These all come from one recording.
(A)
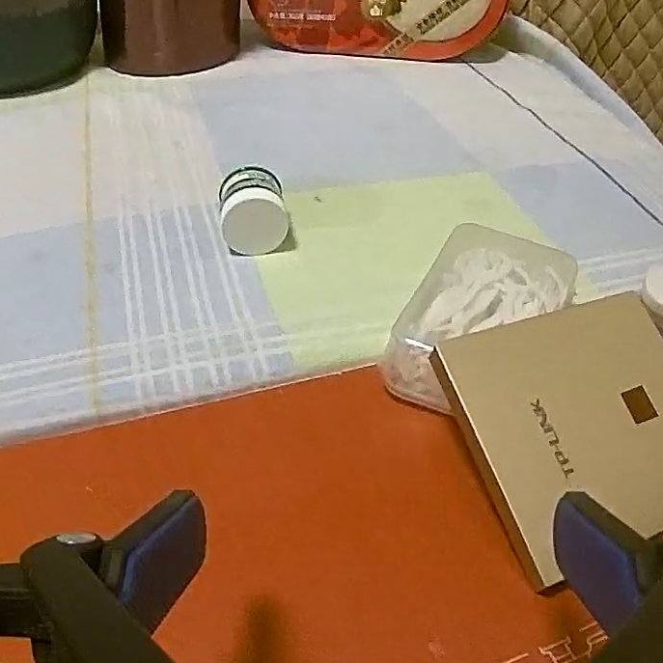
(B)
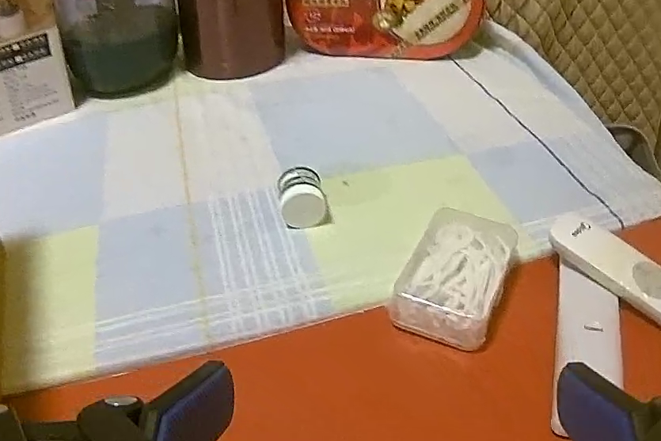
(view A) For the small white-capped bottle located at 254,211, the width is 1.2in.
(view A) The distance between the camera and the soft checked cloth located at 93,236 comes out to 13.2in.
